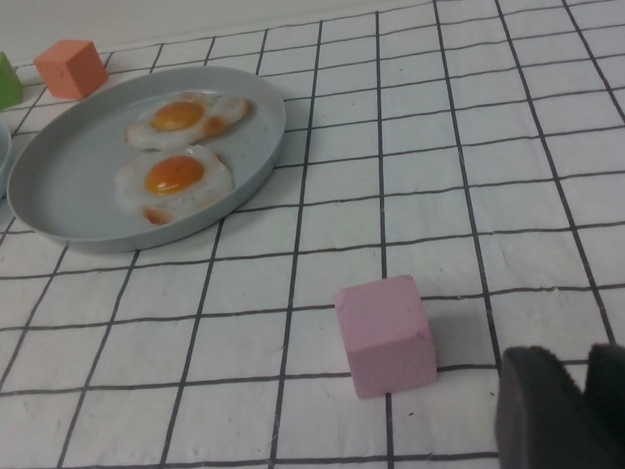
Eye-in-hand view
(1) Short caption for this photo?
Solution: Fried eggs and colored blocks
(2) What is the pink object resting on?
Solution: The pink block is on a white surface with dark grid lines.
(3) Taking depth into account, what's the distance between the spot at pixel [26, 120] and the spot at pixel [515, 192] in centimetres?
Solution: 39.0 cm
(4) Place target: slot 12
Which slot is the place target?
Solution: The place target is slot 12.
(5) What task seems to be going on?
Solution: Possibly picking up a block
